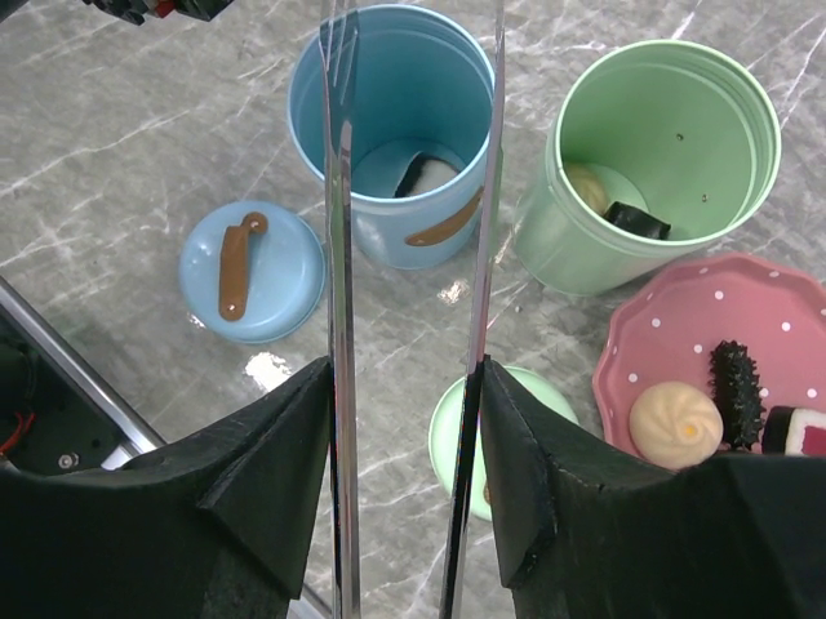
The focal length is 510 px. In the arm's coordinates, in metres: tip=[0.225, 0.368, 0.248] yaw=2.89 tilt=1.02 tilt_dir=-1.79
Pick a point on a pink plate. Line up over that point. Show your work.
Pink plate: at (746, 299)
Spot straight below the gripper: (437, 377)
Offset right in the picture ~ 0.227 m
Offset up in the picture ~ 0.055 m
Picture right, in the arm's axes = (cos(yaw), sin(yaw)) = (cos(2.89), sin(2.89)) = (-0.969, 0.249)
Picture up, in the arm's axes = (-sin(yaw), cos(yaw)) = (-0.249, -0.969)
Move = offset right * picture right + offset up * picture up = 0.227 * (-0.969, 0.249) + 0.055 * (-0.249, -0.969) = (-0.234, 0.003) m
Target = tip + move = (0.225, 0.368) + (-0.234, 0.003) = (-0.009, 0.371) m
Distance to move = sqrt((-0.234)**2 + 0.003**2) = 0.234 m
Lined up to begin with (within 0.02 m)? 0.234 >= 0.02, so no
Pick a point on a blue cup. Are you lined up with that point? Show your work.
Blue cup: at (422, 97)
Spot straight below the gripper: (437, 377)
Offset right in the picture ~ -0.006 m
Offset up in the picture ~ 0.174 m
Picture right, in the arm's axes = (cos(yaw), sin(yaw)) = (cos(2.89), sin(2.89)) = (-0.969, 0.249)
Picture up, in the arm's axes = (-sin(yaw), cos(yaw)) = (-0.249, -0.969)
Move = offset right * picture right + offset up * picture up = -0.006 * (-0.969, 0.249) + 0.174 * (-0.249, -0.969) = (-0.038, -0.170) m
Target = tip + move = (0.225, 0.368) + (-0.038, -0.170) = (0.187, 0.198) m
Distance to move = sqrt((-0.038)**2 + (-0.170)**2) = 0.174 m
Lined up (within 0.02 m)? 0.174 >= 0.02, so no
